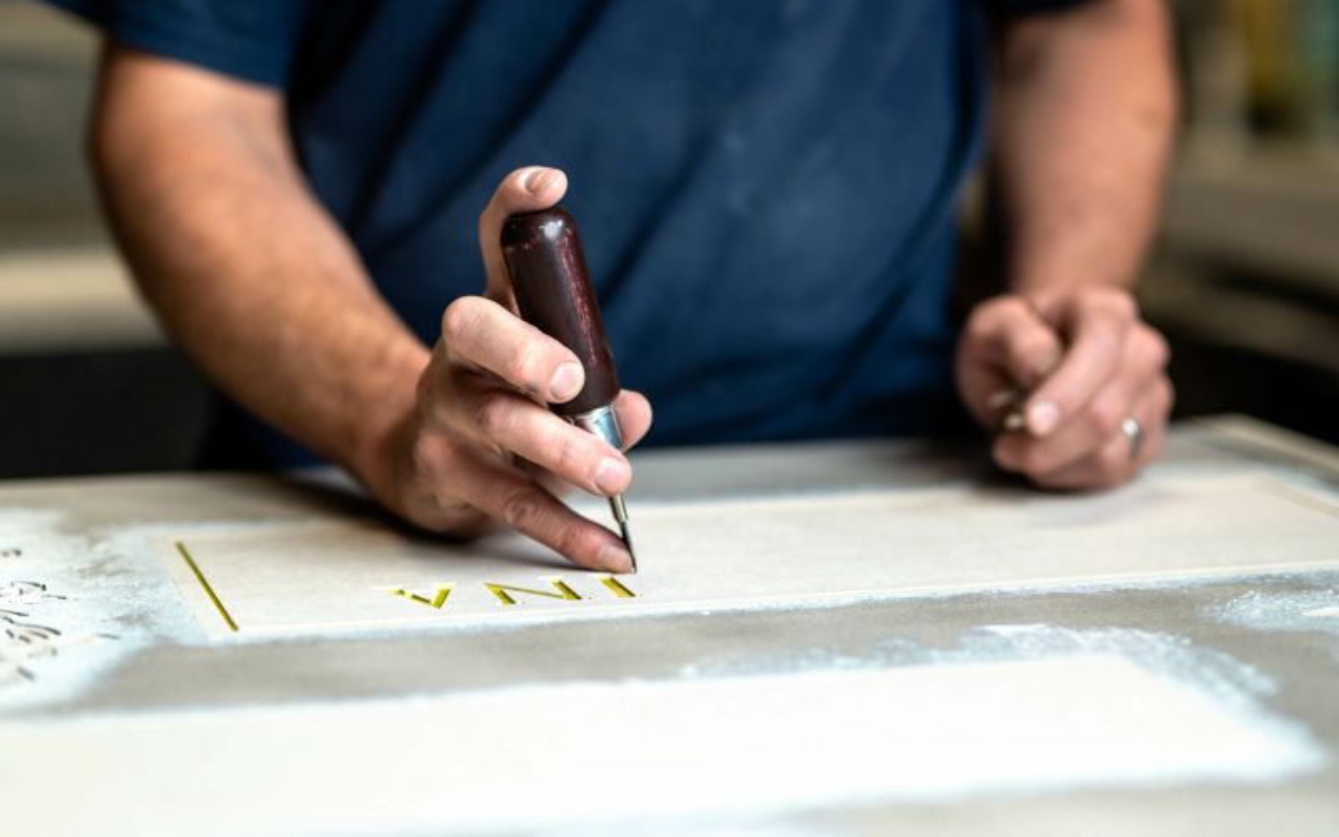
1. Give me the direct distance from the engraving tool seen at column 568, row 320 to the engraved letter seen at column 511, row 601. Give it in centimetres.
12
2. 200 centimeters — is the engraved letter seen at column 511, row 601 closer than that to the camera? Write 1 for yes and 0 for no.
1
3. Estimate the extra distance from the camera to the point at column 154, row 235 compared with the engraving tool seen at column 568, row 320. Give it in centimetres.
27
4. Give me the depth of the point at column 593, row 2. Give it in centimetres.
137
5. What's the as-the-crow-flies distance from the point at column 154, row 235 to the point at column 1120, row 200 in centimetres?
61
6. For the log: distance between the point at column 556, row 129 and the point at column 593, row 2 in centimetres?
7
